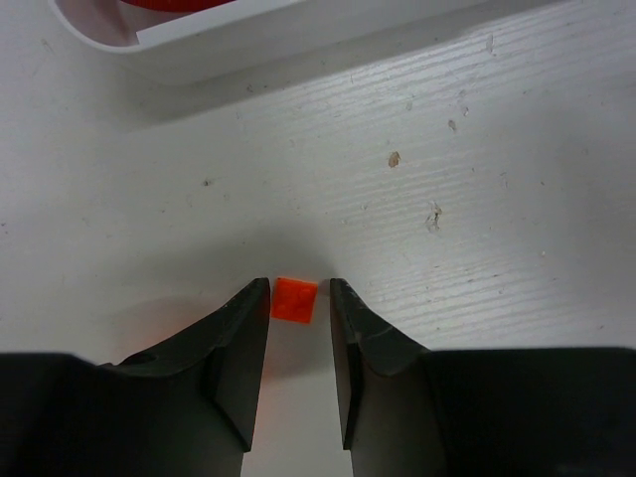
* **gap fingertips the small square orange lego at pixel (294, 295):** 0.8 cm.
